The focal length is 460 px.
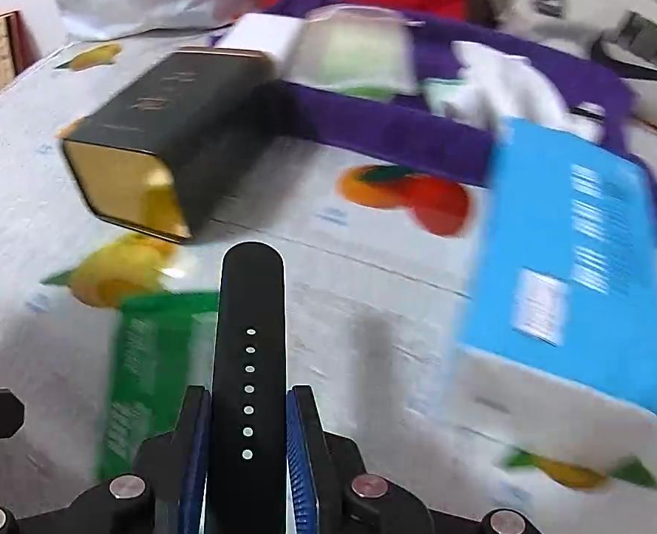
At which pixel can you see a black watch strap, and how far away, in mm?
(244, 424), 109 mm

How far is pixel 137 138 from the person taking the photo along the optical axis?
0.202 meters

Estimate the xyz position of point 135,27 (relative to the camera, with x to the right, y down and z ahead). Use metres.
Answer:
(-0.209, -0.280, 0.437)

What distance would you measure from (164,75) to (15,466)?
23.2 centimetres

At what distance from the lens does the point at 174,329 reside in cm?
20.0

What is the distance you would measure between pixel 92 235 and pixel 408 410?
20.2 cm

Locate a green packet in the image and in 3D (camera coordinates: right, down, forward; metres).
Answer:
(151,365), at (-0.078, 0.044, 0.187)

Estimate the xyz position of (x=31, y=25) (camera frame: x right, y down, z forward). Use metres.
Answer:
(-0.547, -0.482, 0.648)

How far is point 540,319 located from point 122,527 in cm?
13.6

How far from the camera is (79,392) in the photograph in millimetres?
178

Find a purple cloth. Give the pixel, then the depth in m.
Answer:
(424, 114), 0.261 m

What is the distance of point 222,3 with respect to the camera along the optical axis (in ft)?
1.447

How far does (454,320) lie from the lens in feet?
0.695

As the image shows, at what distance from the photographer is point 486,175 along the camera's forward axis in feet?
0.879

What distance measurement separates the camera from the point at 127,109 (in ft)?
0.728

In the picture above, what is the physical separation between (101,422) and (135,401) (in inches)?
0.73

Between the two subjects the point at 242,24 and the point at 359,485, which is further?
the point at 242,24

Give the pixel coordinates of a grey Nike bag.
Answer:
(631, 40)

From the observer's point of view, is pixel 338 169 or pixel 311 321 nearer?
pixel 311 321

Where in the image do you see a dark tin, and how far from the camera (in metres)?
(173,136), 0.204 metres

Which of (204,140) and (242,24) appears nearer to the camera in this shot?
(204,140)

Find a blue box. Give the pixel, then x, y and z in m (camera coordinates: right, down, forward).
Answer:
(572, 262), at (0.094, -0.003, 0.157)

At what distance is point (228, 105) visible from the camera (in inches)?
9.15
